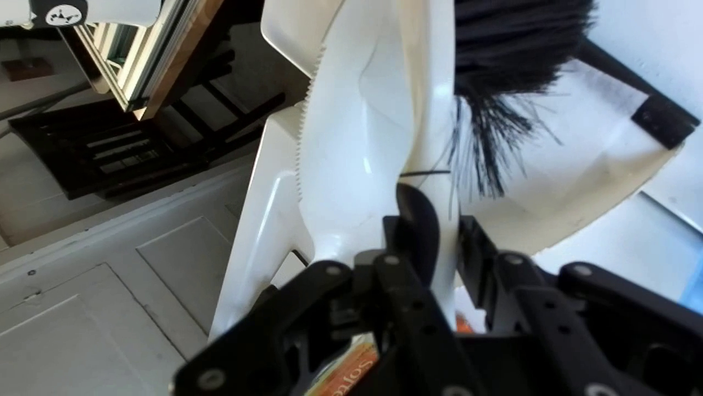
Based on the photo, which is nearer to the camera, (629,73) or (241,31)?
(629,73)

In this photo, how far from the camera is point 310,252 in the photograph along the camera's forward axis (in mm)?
470

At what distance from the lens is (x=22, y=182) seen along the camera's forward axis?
120.6 centimetres

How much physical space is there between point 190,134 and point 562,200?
1.485 meters

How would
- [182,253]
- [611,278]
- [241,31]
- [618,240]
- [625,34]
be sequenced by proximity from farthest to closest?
1. [241,31]
2. [182,253]
3. [618,240]
4. [625,34]
5. [611,278]

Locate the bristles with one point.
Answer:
[515,44]

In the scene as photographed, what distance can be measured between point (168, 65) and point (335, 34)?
47.7 cm

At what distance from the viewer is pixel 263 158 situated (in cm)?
44.8

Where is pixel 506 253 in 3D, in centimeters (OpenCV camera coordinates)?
(5.0, 1.8, 13.3)

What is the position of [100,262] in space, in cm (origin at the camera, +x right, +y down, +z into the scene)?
(-74.1, 18.3, 117.7)

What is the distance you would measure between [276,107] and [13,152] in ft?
2.867

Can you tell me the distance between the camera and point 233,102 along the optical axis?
166.6 cm

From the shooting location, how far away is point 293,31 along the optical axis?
35.1 cm

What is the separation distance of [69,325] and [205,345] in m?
0.341

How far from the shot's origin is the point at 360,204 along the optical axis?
335 millimetres

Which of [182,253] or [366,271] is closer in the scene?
[366,271]

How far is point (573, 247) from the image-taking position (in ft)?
0.901

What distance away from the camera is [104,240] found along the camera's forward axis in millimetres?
1218
